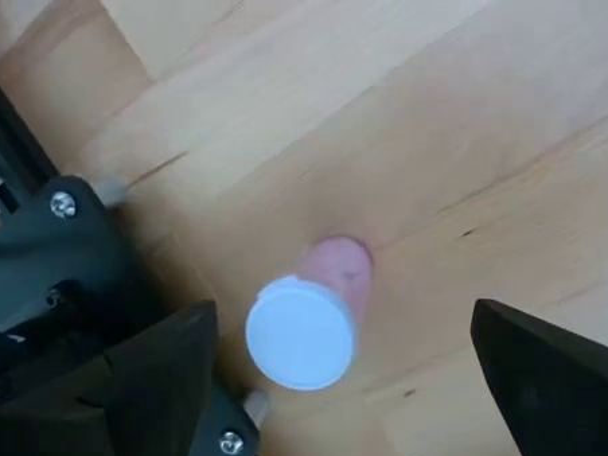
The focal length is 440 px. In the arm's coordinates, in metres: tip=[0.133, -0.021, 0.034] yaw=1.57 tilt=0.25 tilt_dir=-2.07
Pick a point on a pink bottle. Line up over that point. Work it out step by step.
Pink bottle: at (312, 320)
Going straight down, the gripper lands at: (341, 322)
Error right in the picture ~ -0.006 m
Error up in the picture ~ 0.004 m
Picture right, in the arm's axes = (cos(yaw), sin(yaw)) = (cos(1.57), sin(1.57)) = (0.001, 1.000)
Picture up, in the arm's axes = (-sin(yaw), cos(yaw)) = (-1.000, 0.001)
Move = error right * picture right + error up * picture up = -0.006 * (0.001, 1.000) + 0.004 * (-1.000, 0.001) = (-0.004, -0.006) m
Target = tip + move = (0.133, -0.021) + (-0.004, -0.006) = (0.129, -0.027) m
Distance to move = sqrt((-0.004)**2 + (-0.006)**2) = 0.007 m
Lined up before moving (within 0.02 m)? 0.007 < 0.02, so yes
